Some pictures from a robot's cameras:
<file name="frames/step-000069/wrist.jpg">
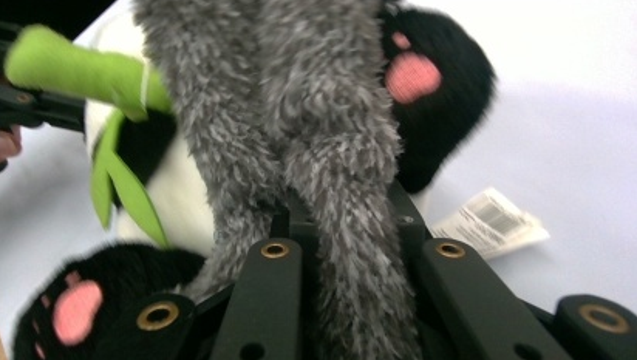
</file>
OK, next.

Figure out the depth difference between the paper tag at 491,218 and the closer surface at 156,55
~3.2 inches
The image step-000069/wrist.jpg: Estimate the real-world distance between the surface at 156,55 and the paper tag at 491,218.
~6.5 inches
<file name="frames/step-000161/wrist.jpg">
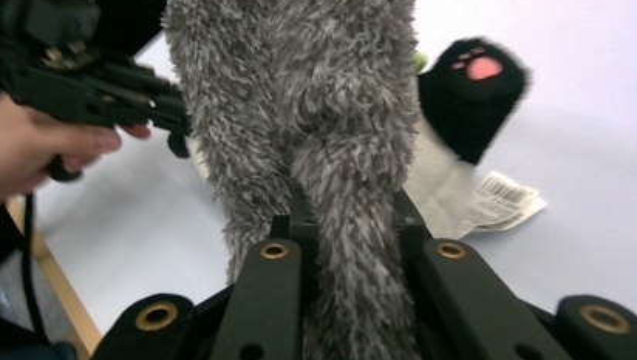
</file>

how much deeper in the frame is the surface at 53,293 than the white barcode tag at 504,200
~3.4 inches
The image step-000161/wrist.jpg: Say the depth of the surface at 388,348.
~2.8 inches
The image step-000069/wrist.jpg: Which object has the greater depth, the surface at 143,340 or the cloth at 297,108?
the cloth at 297,108
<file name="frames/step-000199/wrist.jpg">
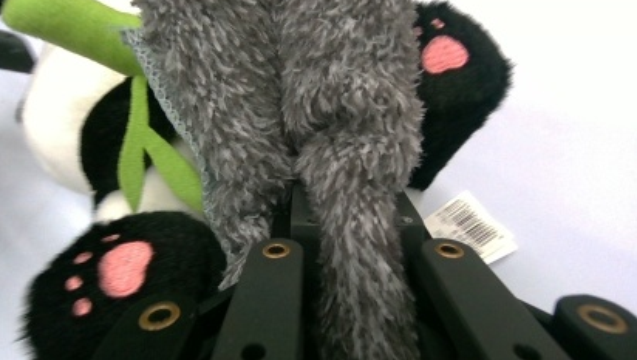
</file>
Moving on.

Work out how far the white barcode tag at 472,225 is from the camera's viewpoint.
~7.2 inches
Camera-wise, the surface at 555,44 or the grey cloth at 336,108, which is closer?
the grey cloth at 336,108
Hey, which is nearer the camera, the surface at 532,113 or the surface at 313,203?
the surface at 313,203
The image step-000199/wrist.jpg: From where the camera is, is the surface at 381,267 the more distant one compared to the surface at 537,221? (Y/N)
N
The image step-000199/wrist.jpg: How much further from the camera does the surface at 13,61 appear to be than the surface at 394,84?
~4.2 inches
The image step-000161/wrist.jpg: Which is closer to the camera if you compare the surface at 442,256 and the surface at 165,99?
the surface at 442,256
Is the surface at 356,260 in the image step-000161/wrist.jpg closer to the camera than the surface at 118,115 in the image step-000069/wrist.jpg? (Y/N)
Y
